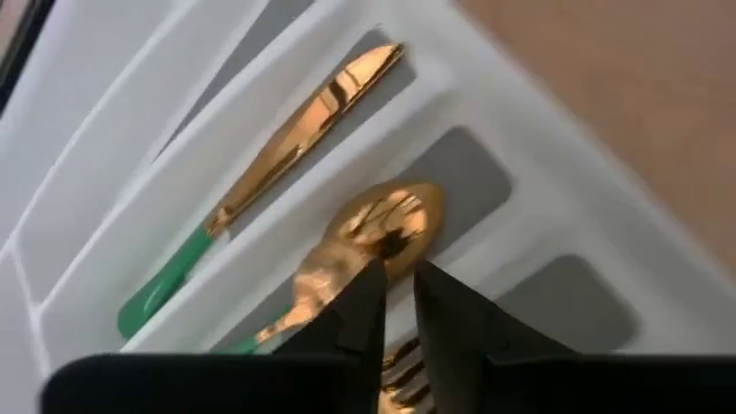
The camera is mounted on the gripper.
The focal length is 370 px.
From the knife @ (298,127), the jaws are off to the right as seen in the photo.
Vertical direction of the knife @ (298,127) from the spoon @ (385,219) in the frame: up
